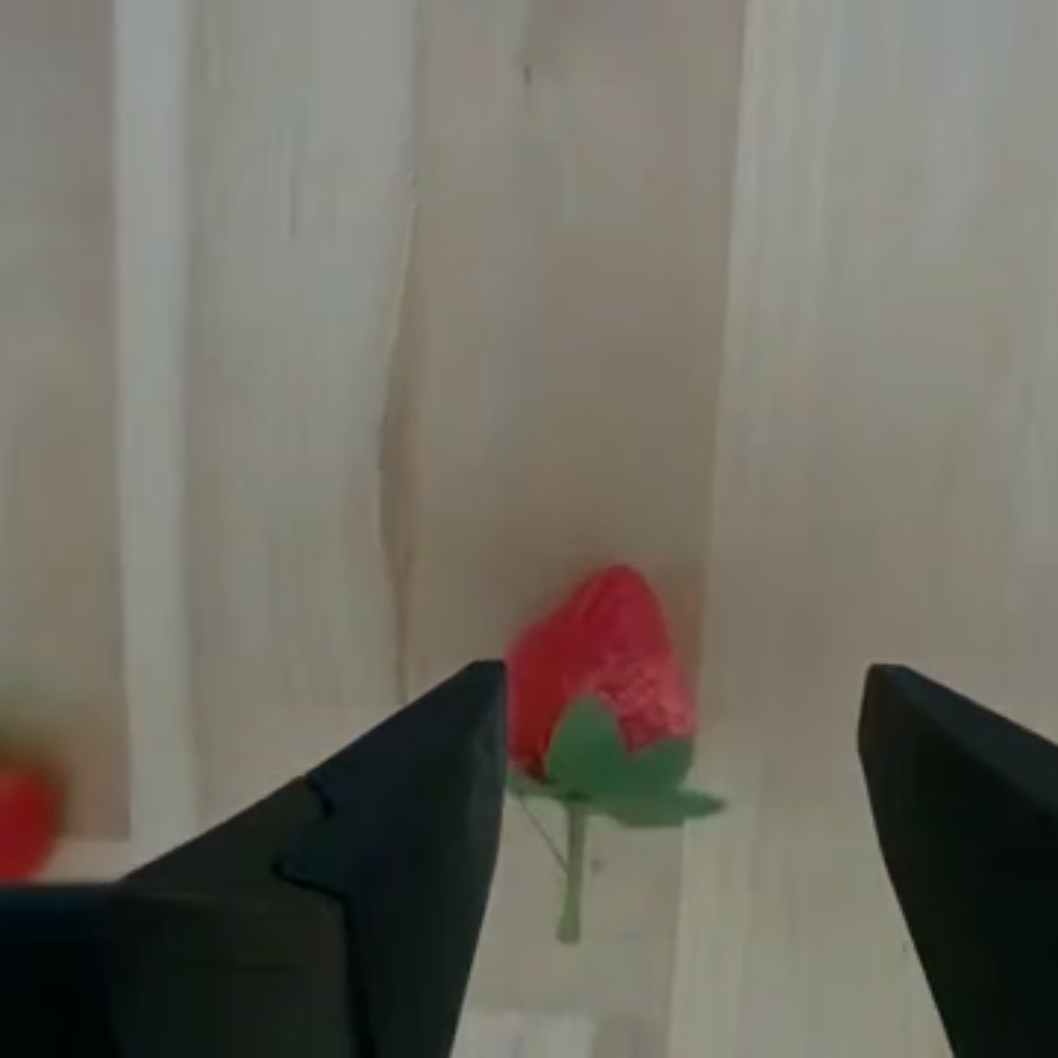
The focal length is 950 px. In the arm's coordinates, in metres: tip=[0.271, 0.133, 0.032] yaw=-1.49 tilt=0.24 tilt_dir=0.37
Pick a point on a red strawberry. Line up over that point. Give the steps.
Red strawberry: pixel (598, 662)
Where the gripper would land: (688, 626)
Error right in the image ≈ -0.012 m
Error up in the image ≈ -0.002 m
Image right, in the arm's axes = (cos(yaw), sin(yaw)) = (cos(-1.49), sin(-1.49)) = (0.081, -0.997)
Image up, in the arm's axes = (-sin(yaw), cos(yaw)) = (0.997, 0.081)
Move = error right × image right + error up × image up = -0.012 × (0.081, -0.997) + (-0.002) × (0.997, 0.081) = (-0.003, 0.012) m
New position = tip + move = (0.271, 0.133) + (-0.003, 0.012) = (0.268, 0.145) m
Distance to move = √((-0.003)² + 0.012²) = 0.012 m
Lined up before moving (within 0.02 m)? 0.012 < 0.02, so yes
